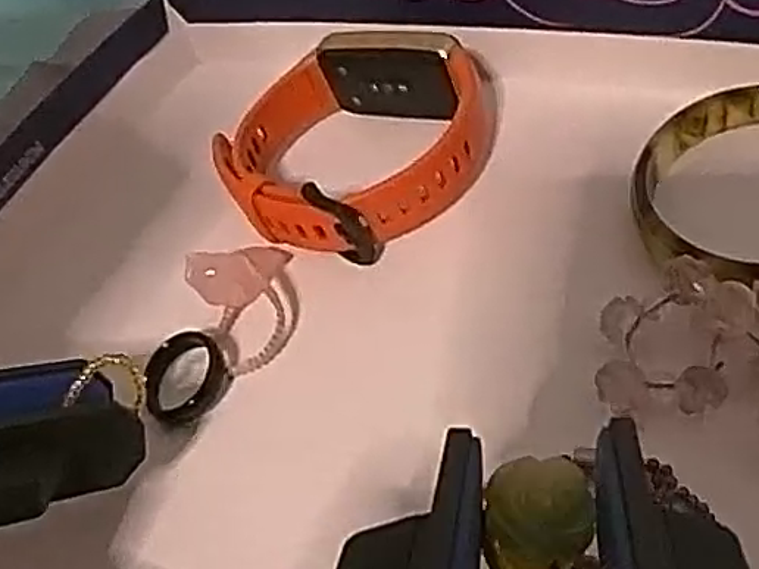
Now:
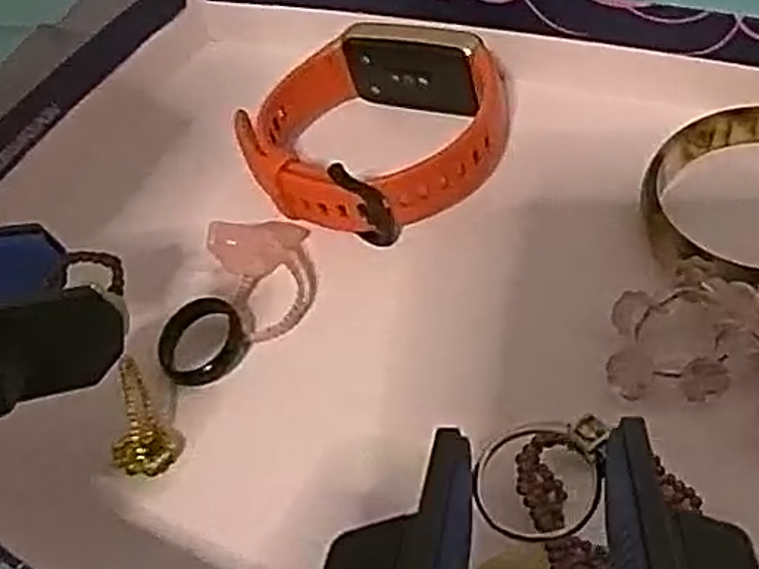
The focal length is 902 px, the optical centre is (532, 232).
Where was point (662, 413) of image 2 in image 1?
[656, 427]
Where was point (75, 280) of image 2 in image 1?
moved
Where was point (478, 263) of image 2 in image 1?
[464, 277]
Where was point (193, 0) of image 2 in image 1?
[175, 25]
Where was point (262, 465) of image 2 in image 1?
[245, 504]
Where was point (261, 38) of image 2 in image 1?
[241, 57]
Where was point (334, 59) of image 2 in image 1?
[311, 73]
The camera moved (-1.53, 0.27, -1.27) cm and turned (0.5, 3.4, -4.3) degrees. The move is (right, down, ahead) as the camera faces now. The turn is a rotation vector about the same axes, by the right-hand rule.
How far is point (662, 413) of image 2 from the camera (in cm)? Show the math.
In image 1: (656, 427)
Lens distortion: small
Without the rotation = (656, 427) rotated by (-0.5, -3.4, 4.3) degrees = (587, 441)
Shift in x = 587 - 662 = -75 px
Pixels from centre = 587 - 532 = 55 px
Depth = (focal length · move right - pixels from centre · move ahead) / shift = (902 · (-1.53) - 55 · (-1.27)) / (-75) = (-1380.06 - (-69.85)) / (-75) = -1310.21 / (-75) = 17.5 cm
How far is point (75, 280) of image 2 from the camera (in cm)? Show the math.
In image 1: it moved, so can't triangulate
Estimated depth ≈ 15.2 cm
